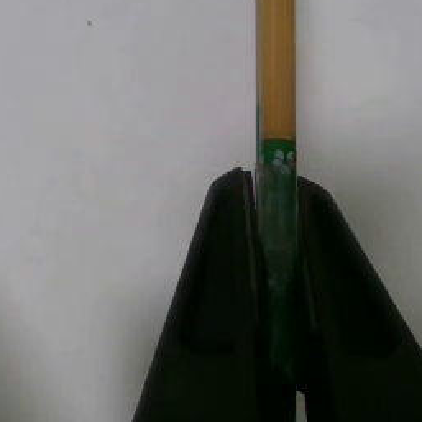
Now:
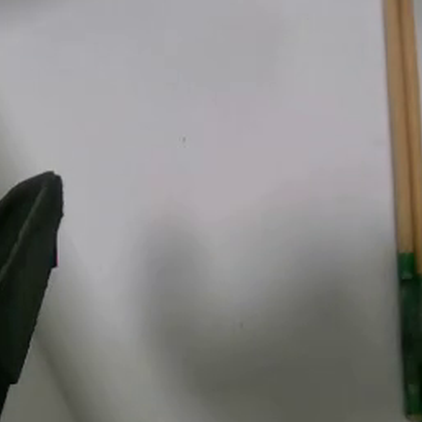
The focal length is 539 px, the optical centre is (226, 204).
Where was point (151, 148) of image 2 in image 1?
[45, 45]
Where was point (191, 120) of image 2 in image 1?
[100, 4]
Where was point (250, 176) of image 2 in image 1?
[186, 80]
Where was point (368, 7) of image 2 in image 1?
out of view
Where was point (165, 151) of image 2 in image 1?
[64, 49]
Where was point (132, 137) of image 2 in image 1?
[17, 30]
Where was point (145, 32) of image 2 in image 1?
out of view
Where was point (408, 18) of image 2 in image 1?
out of view
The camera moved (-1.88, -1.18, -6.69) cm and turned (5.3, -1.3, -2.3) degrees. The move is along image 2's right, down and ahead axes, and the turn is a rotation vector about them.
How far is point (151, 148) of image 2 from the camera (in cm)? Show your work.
In image 1: (45, 45)
Lens distortion: small
Without the rotation = (45, 45) rotated by (-5.3, 1.3, 2.3) degrees = (68, 92)
Shift in x = 68 - 151 = -83 px
Pixels from centre = 68 - 226 = -158 px
Depth = (focal length · move right - pixels from centre · move ahead) / shift = (539 · (-1.88) - (-158) · (-6.69)) / (-83) = (-1013.32 - 1057.02) / (-83) = -2070.34 / (-83) = 24.9 cm
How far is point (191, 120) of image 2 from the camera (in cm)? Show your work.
In image 1: (100, 4)
Lens distortion: small
Without the rotation = (100, 4) rotated by (-5.3, 1.3, 2.3) degrees = (123, 55)
Shift in x = 123 - 191 = -68 px
Pixels from centre = 123 - 226 = -103 px
Depth = (focal length · move right - pixels from centre · move ahead) / shift = (539 · (-1.88) - (-103) · (-6.69)) / (-68) = (-1013.32 - 689.07) / (-68) = -1702.39 / (-68) = 25.0 cm
